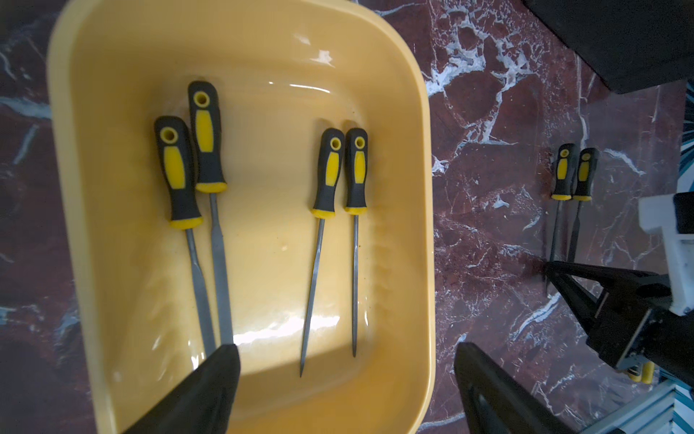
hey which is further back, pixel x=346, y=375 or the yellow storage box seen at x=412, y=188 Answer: pixel x=346, y=375
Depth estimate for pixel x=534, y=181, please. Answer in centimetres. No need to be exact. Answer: 29 centimetres
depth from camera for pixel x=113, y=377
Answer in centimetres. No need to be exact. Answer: 10 centimetres
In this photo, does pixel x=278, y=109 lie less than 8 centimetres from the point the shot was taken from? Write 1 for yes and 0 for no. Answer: 0
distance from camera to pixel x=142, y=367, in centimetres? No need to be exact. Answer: 12 centimetres
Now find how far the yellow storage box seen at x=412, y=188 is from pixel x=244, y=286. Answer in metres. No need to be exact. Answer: 0.13 metres
